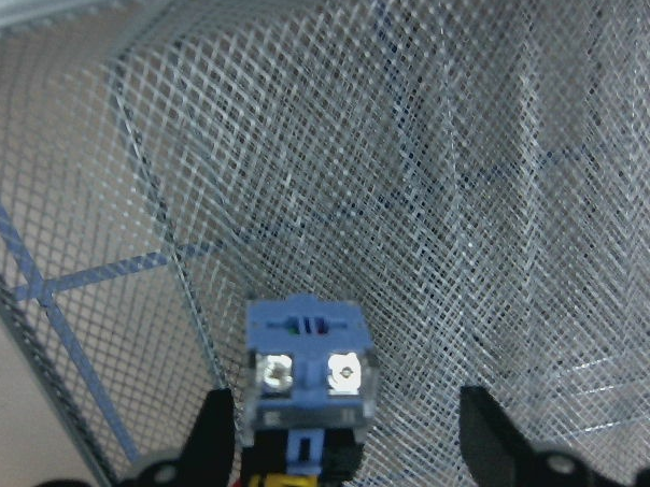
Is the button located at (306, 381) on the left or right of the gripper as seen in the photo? Should be left.
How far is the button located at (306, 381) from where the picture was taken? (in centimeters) Close to 13.2 centimeters.
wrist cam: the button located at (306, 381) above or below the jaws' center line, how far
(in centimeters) 2.1 centimeters up in the wrist view.
